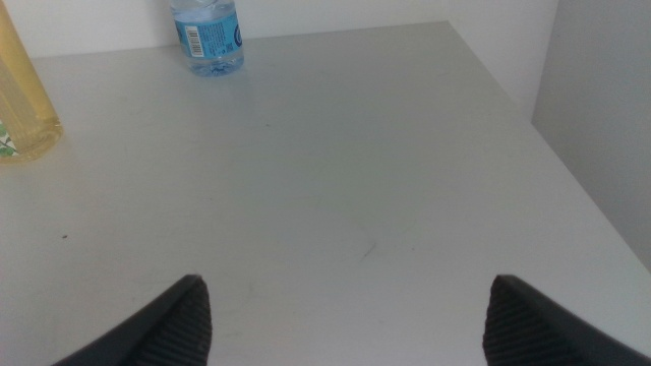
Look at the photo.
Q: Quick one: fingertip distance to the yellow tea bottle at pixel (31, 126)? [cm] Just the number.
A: 40.6
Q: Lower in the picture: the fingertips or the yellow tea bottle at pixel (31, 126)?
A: the fingertips
